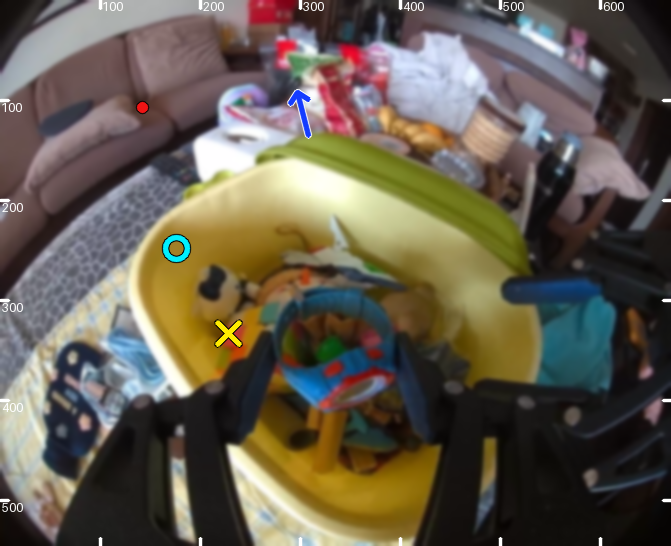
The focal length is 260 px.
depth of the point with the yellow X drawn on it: 7.4 inches
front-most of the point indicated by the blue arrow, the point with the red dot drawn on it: the point indicated by the blue arrow
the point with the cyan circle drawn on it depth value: 6.5 inches
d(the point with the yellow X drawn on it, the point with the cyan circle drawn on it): 3.0 inches
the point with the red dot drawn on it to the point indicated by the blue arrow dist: 37.0 inches
